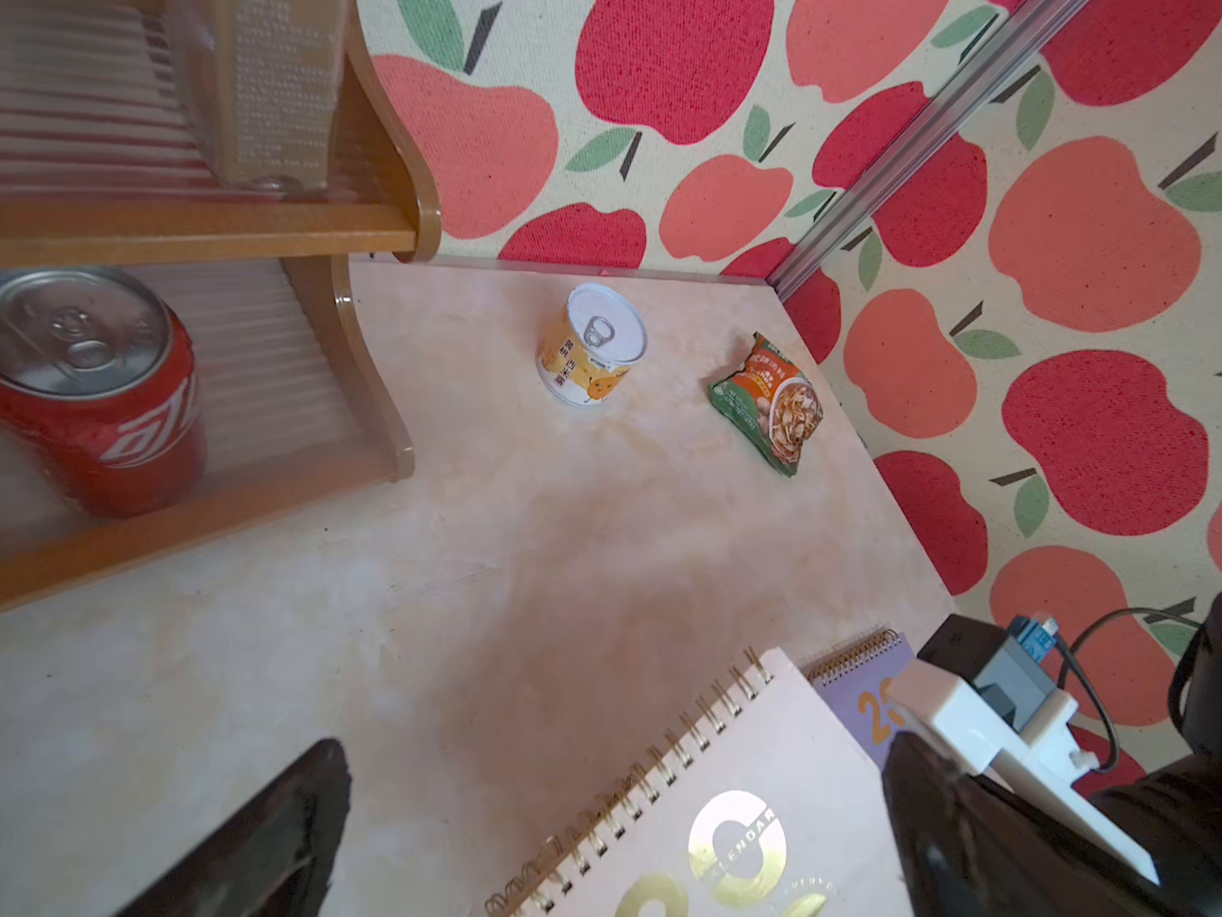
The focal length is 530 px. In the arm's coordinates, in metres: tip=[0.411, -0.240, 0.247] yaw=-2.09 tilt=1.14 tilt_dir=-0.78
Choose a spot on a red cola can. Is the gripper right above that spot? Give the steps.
Red cola can: at (70, 351)
Spot straight below the gripper: (385, 816)
Gap right in the picture ≈ -0.150 m
Gap up in the picture ≈ 0.118 m
Picture right, in the arm's axes = (cos(yaw), sin(yaw)) = (cos(-2.09), sin(-2.09)) = (-0.496, -0.868)
Picture up, in the arm's axes = (-sin(yaw), cos(yaw)) = (0.868, -0.496)
Move = gap right · picture right + gap up · picture up = -0.150 · (-0.496, -0.868) + 0.118 · (0.868, -0.496) = (0.177, 0.072) m
Goal = tip + move = (0.411, -0.240) + (0.177, 0.072) = (0.588, -0.168) m
Distance to move = √(0.177² + 0.072²) = 0.191 m
Lined up (within 0.02 m)? 0.191 ≥ 0.02, so no
